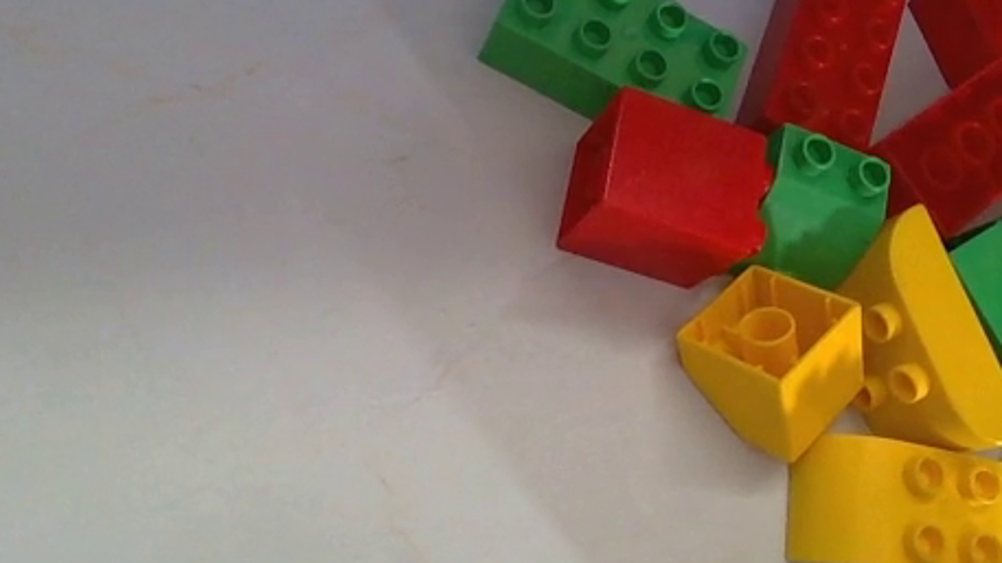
Query: Tell me whether the green brick @ (577, 33) is left or right of the yellow brick @ (772, 351) in the image.
Result: Left.
Query: Based on the image, is the yellow brick @ (772, 351) less than 0.8 in across? (Y/N)
Result: N.
Query: In the frame, which way do you look from the yellow brick @ (772, 351) to find the green brick @ (577, 33): down or up?
Result: Up.
